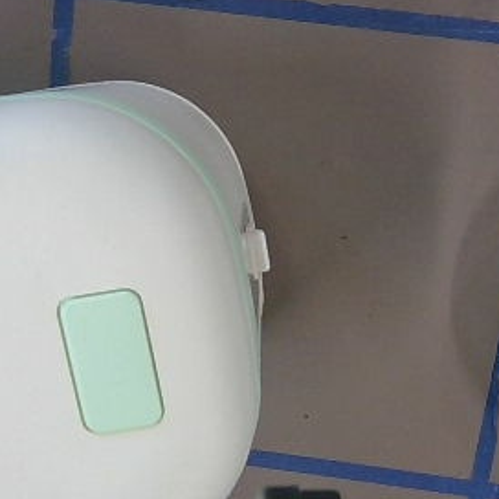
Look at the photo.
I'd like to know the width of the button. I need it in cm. 2.6
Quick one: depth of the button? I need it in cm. 25.7
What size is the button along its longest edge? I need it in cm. 4.5
